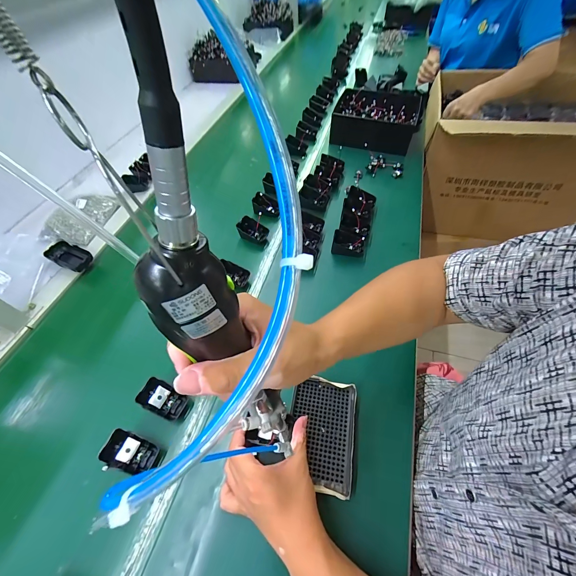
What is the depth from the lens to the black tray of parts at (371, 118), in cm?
86.1
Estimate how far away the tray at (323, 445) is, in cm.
40.2
